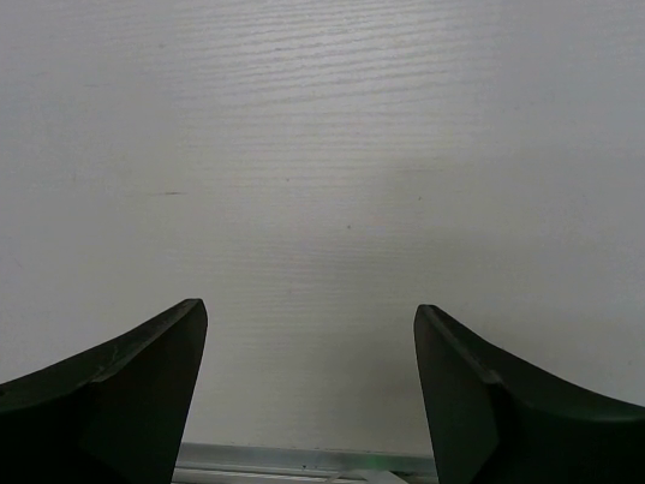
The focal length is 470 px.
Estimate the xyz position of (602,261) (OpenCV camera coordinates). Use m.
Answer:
(0.146, 0.010, 0.240)

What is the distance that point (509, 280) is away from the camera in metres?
0.249

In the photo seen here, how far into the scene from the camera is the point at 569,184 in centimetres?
23.8

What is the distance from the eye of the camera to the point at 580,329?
0.807ft

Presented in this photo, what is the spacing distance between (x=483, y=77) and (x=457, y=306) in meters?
0.120

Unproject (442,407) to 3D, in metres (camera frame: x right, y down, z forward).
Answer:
(0.030, 0.041, 0.114)

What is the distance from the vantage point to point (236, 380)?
0.281 metres

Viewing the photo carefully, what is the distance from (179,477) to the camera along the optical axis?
0.307 m

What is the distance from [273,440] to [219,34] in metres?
0.235

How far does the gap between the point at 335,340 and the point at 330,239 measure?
5.8cm

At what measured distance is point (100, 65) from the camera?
26.9cm

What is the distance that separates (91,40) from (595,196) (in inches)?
11.21

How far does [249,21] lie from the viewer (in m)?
0.253

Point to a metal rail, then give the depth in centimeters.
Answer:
[304, 471], 29.8 centimeters

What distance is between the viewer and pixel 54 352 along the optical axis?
0.298 metres
